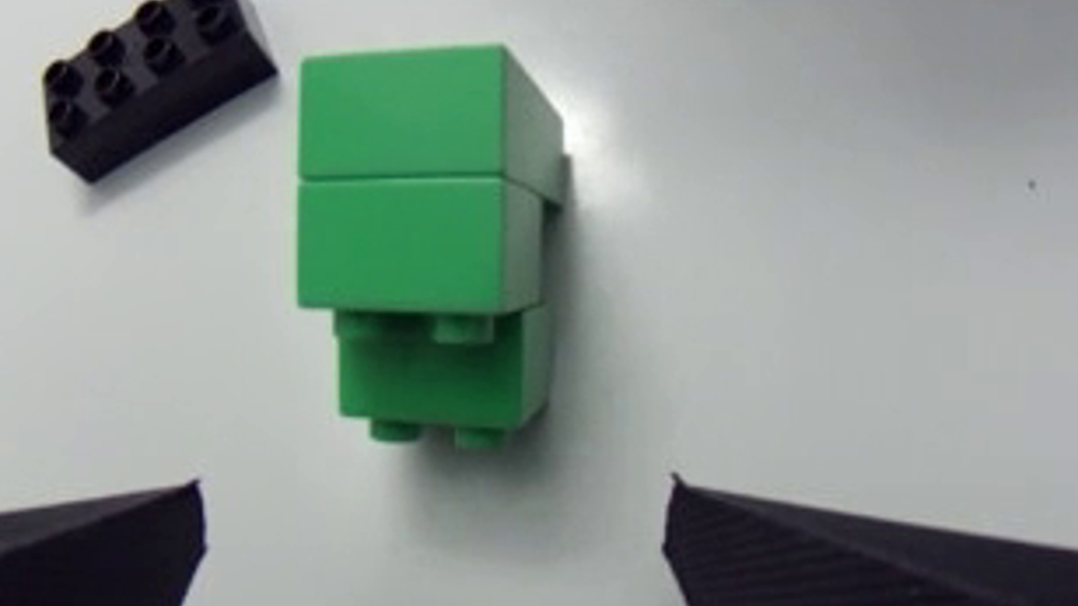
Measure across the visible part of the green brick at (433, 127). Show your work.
Physical size ~ 1.8 cm
Endpoints: (428, 176), (442, 51)
Size in pixels = sqrt((442 - 428)**2 + (176 - 51)**2) = 126 px
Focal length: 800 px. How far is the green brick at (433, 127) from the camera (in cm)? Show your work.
Distance = focal length * physical size / size in pixels = 800 * 1.8 / 126 = 11.4 cm
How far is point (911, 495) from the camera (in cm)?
12.7
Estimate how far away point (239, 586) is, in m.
0.157
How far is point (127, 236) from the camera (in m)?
0.198
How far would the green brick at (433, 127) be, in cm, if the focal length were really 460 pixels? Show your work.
Distance = focal length * physical size / size in pixels = 460 * 1.8 / 126 = 6.6 cm
